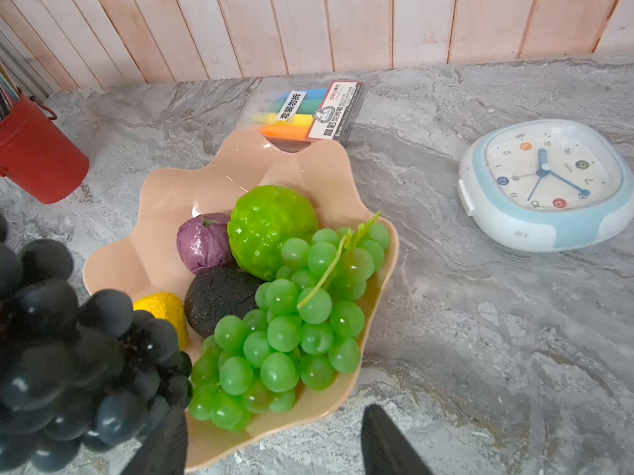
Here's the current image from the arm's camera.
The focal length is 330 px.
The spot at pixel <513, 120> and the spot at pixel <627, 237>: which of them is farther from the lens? The more distant is the spot at pixel <513, 120>.
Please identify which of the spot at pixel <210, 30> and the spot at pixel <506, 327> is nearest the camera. Should be the spot at pixel <506, 327>.
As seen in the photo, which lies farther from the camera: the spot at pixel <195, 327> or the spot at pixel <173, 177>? The spot at pixel <173, 177>, by depth.
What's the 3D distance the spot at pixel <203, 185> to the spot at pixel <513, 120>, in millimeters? ~303 millimetres
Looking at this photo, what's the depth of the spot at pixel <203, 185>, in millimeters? Somewhere near 316 millimetres.
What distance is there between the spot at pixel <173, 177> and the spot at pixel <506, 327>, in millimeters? roughly 299 millimetres
